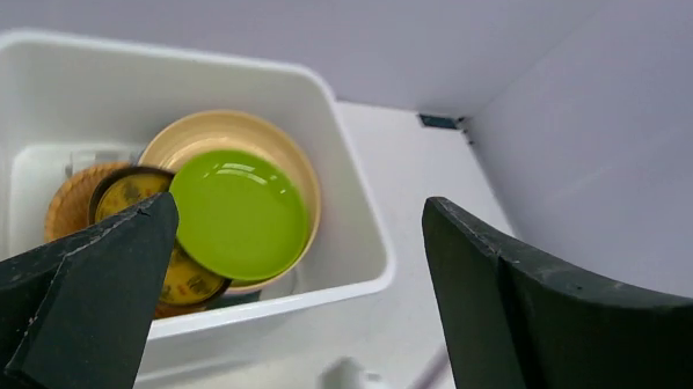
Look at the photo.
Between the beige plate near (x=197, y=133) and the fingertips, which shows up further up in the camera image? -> The beige plate near (x=197, y=133).
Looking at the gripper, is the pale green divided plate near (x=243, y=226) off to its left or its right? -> Left.
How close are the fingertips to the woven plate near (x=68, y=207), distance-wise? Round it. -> 33 cm.
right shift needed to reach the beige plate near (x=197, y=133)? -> Nope.
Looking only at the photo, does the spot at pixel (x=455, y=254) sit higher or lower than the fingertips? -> Lower.
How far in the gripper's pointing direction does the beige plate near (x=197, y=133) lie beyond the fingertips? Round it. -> 26 cm.
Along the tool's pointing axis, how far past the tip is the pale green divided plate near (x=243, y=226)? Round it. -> 15 cm.
